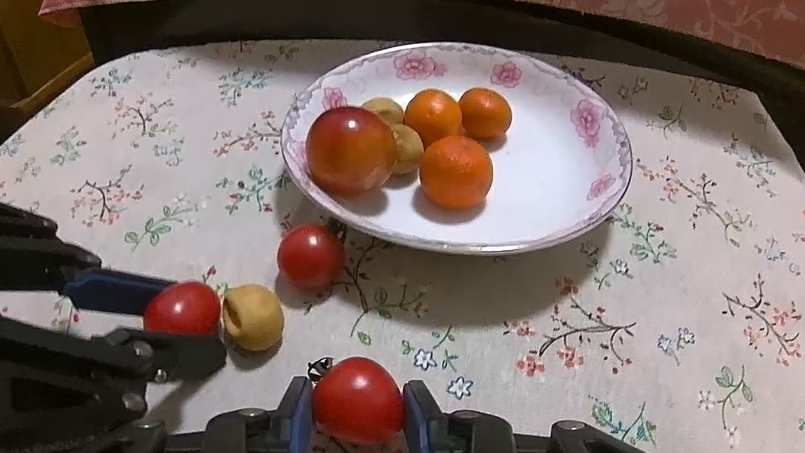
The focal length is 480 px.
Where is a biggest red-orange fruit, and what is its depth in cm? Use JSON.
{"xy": [352, 150], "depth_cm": 20.6}
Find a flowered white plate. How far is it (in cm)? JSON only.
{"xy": [563, 164], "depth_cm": 24.2}
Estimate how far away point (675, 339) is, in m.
0.182
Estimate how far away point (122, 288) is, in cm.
17.6
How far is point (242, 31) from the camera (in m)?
0.371
